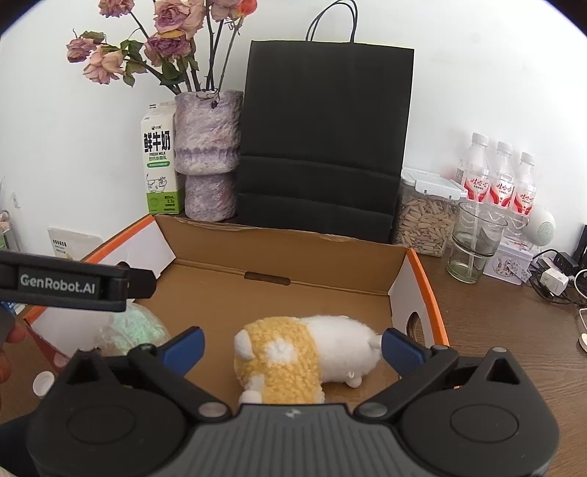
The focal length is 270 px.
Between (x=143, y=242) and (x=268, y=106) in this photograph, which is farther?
(x=268, y=106)

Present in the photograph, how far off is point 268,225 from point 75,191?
74.9cm

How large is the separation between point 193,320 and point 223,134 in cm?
30.5

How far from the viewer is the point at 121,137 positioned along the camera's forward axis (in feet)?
1.799

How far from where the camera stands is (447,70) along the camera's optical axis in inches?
13.48

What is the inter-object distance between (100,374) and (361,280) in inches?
11.54

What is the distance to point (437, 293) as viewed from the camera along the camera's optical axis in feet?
1.116

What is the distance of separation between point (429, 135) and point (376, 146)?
16.2cm

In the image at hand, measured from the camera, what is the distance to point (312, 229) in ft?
1.458

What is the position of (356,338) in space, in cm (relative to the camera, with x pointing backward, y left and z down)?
(-20.0, -4.8, 5.6)

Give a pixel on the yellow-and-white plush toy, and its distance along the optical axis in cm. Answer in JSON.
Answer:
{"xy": [305, 352], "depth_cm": 17.7}

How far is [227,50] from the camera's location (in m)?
0.376

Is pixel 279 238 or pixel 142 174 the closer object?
pixel 279 238

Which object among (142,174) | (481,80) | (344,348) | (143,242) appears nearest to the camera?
(344,348)

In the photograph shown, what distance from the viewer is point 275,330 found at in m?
0.184

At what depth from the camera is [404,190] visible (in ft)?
1.258

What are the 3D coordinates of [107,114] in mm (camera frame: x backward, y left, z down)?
(-519, 500, -405)

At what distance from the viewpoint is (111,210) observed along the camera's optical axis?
0.672m
